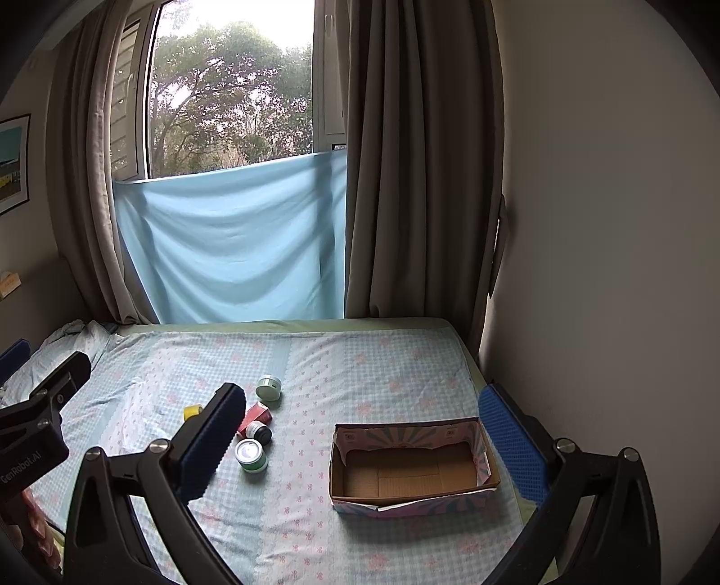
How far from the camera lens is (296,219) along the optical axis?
1.091 metres

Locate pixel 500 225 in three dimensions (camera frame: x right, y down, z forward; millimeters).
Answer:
(483, -284, 836)

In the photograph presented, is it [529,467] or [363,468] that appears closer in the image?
[529,467]

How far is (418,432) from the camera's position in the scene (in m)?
0.543

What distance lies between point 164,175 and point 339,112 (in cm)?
86.5

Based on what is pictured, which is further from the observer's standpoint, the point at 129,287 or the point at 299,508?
the point at 129,287

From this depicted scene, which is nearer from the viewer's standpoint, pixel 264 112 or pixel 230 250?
pixel 264 112

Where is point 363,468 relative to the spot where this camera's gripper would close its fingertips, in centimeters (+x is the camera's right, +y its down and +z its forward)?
(0.6, 32.1, 41.1)

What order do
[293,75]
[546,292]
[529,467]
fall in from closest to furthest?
[529,467] < [546,292] < [293,75]

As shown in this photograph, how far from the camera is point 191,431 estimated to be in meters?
0.075

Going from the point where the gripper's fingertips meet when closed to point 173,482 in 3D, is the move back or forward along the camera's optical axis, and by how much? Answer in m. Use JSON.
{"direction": "back", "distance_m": 0.073}

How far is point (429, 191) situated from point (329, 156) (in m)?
0.423

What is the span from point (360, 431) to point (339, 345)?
406 millimetres

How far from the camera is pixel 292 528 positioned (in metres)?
0.413

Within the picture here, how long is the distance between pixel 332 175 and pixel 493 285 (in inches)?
29.89

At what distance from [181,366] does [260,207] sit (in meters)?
0.704

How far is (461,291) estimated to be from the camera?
1027mm

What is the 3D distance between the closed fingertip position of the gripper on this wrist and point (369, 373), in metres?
0.699

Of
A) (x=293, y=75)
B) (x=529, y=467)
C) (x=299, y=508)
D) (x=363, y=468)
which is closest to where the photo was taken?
(x=529, y=467)

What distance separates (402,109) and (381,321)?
771mm

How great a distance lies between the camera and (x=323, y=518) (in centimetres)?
43.9

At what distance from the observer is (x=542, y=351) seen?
67.7 centimetres

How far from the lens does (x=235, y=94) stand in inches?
32.66

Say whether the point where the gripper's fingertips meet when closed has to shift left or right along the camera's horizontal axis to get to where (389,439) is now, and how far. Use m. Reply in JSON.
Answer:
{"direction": "right", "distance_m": 0.063}

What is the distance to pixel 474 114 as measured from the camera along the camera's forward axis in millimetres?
693

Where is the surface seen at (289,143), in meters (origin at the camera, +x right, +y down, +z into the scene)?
(-0.292, -0.673, 0.965)

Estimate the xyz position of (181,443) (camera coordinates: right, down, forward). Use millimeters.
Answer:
(-59, 45, 69)
